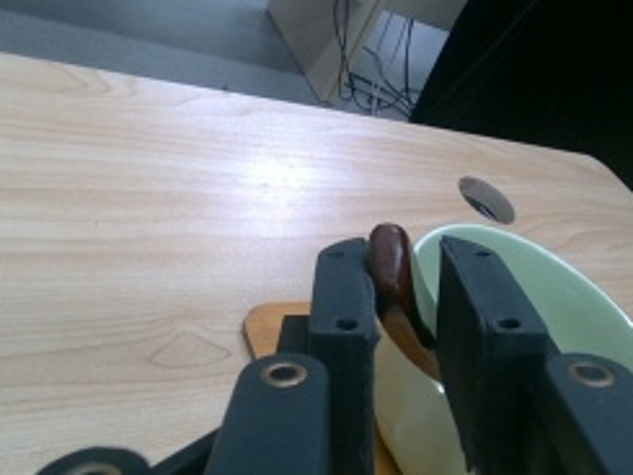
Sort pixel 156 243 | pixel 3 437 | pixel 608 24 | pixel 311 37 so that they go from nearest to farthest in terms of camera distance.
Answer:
1. pixel 3 437
2. pixel 156 243
3. pixel 608 24
4. pixel 311 37

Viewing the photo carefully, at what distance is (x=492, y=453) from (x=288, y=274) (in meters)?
0.189

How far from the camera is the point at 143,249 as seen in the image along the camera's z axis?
0.782ft

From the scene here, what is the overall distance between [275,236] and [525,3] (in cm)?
126.6

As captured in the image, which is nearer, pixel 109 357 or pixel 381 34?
pixel 109 357

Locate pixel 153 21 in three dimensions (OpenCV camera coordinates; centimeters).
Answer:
(-45.5, -60.6, 161.9)

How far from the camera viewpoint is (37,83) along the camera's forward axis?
0.286m

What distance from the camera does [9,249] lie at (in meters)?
0.212

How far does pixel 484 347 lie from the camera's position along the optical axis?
0.077 metres

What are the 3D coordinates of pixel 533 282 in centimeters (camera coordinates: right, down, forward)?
(9.6, 2.0, 24.2)

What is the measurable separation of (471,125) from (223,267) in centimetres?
140.2

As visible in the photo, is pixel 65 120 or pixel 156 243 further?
pixel 65 120

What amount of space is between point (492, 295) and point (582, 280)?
0.572 ft

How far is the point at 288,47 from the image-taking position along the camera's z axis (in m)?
1.877

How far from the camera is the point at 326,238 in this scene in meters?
0.295

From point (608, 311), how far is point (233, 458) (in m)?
0.218

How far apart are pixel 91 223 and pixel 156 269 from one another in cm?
3.3

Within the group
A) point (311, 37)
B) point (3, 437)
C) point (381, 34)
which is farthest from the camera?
point (381, 34)

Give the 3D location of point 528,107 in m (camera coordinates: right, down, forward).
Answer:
(0.578, -0.355, 1.504)

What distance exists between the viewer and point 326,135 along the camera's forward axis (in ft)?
1.220

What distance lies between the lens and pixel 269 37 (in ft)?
6.185

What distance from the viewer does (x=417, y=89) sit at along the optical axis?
194.0 cm

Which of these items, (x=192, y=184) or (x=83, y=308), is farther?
(x=192, y=184)
